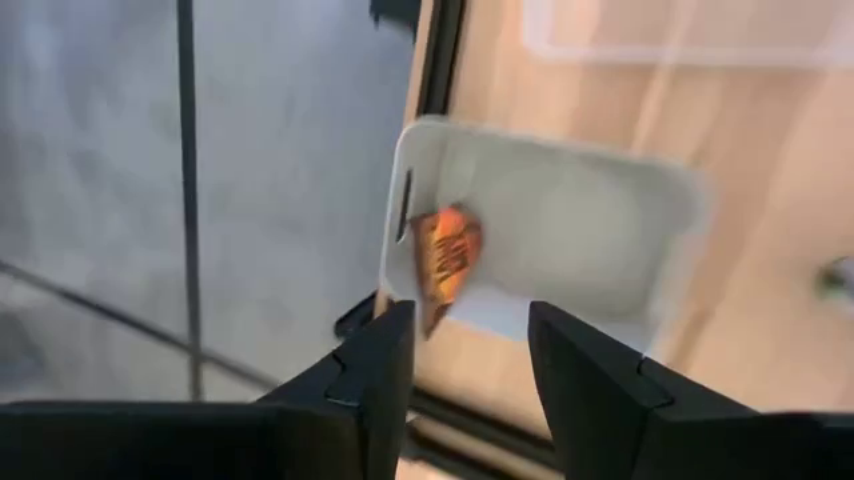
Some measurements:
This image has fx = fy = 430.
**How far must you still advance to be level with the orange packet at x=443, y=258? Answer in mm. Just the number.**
190

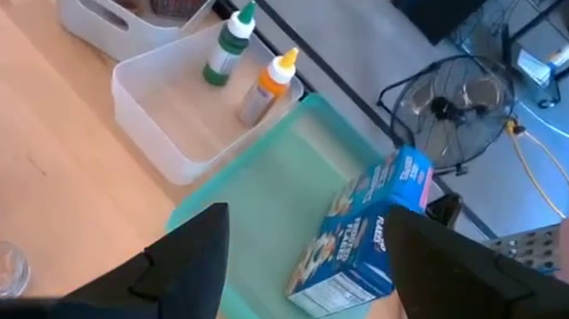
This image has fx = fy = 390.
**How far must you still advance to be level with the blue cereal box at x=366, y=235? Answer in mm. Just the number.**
178

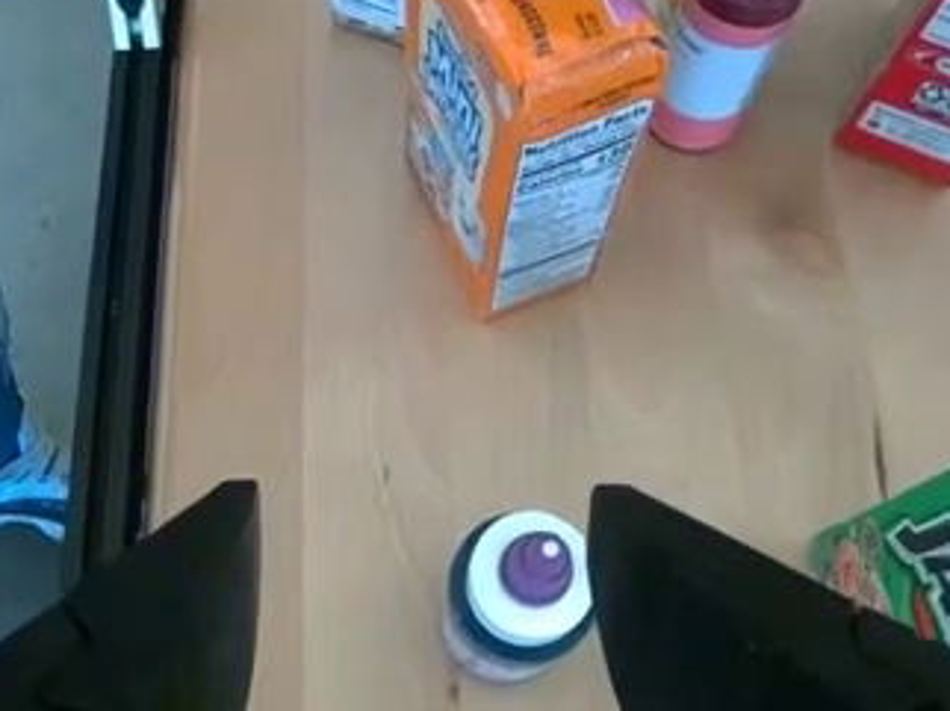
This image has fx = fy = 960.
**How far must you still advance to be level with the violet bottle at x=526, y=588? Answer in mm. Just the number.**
74

